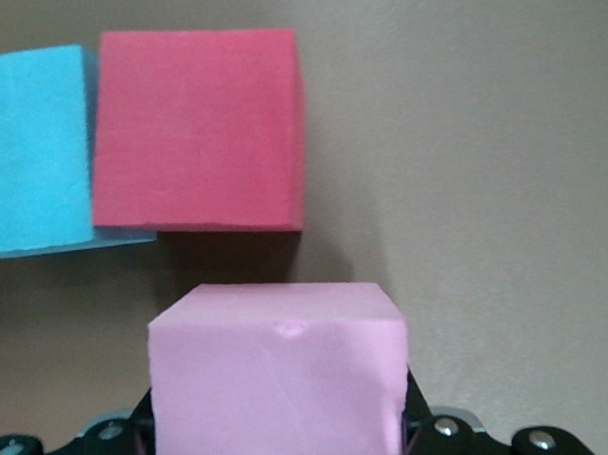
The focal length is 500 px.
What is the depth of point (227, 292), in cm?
16.1
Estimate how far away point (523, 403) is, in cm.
19.7
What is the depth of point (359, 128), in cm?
20.8
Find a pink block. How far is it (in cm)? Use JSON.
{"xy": [280, 379], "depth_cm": 11.5}
